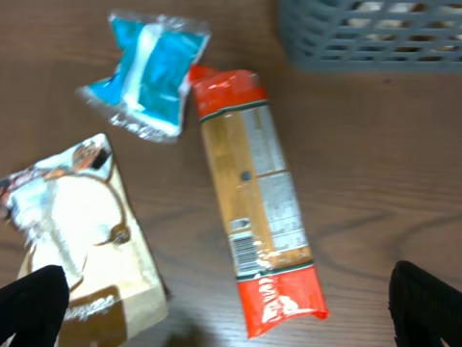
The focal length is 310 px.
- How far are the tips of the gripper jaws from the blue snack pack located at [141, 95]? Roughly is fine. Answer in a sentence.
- The distance from the fingertips to the blue snack pack located at [141, 95] is 0.27 m.
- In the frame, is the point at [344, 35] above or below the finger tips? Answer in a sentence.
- In the frame, the point at [344, 35] is above the finger tips.
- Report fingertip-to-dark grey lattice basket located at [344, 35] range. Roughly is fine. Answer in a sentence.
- The separation between the fingertips and the dark grey lattice basket measures 0.29 m.
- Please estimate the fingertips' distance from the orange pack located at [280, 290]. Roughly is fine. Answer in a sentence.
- The distance from the fingertips to the orange pack located at [280, 290] is 0.24 m.
